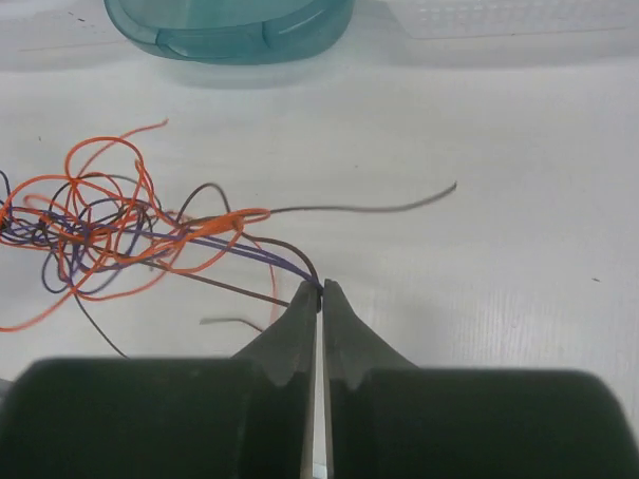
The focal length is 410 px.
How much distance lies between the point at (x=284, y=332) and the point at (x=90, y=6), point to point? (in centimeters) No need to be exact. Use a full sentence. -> The distance from the point at (x=284, y=332) to the point at (x=90, y=6) is 44 cm.
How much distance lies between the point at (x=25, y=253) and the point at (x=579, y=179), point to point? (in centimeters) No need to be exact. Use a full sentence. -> The distance from the point at (x=25, y=253) to the point at (x=579, y=179) is 56 cm.
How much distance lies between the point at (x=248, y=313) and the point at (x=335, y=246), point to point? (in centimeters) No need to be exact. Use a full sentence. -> The distance from the point at (x=248, y=313) to the point at (x=335, y=246) is 10 cm.
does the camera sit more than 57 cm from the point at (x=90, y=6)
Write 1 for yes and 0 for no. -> 0
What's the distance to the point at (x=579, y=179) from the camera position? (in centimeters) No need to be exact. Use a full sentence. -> The distance between the lens and the point at (x=579, y=179) is 34 cm.
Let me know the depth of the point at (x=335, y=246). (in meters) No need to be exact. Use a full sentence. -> The estimated depth of the point at (x=335, y=246) from the camera is 0.38 m.
